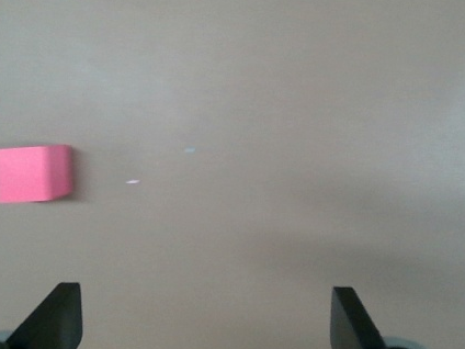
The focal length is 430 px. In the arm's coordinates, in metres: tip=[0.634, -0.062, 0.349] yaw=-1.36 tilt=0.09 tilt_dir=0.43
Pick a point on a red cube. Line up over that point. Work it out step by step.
Red cube: at (32, 173)
Where the gripper would land: (232, 200)
Error right in the image ≈ -0.214 m
Error up in the image ≈ 0.038 m
Image right, in the arm's axes = (cos(yaw), sin(yaw)) = (cos(-1.36), sin(-1.36)) = (0.209, -0.978)
Image up, in the arm's axes = (-sin(yaw), cos(yaw)) = (0.978, 0.209)
Move = error right · image right + error up · image up = -0.214 · (0.209, -0.978) + 0.038 · (0.978, 0.209) = (-0.008, 0.217) m
Goal = tip + move = (0.634, -0.062) + (-0.008, 0.217) = (0.626, 0.155) m
Length of the move = √((-0.008)² + 0.217²) = 0.217 m
Already lined up (within 0.02 m)? 0.217 ≥ 0.02, so no
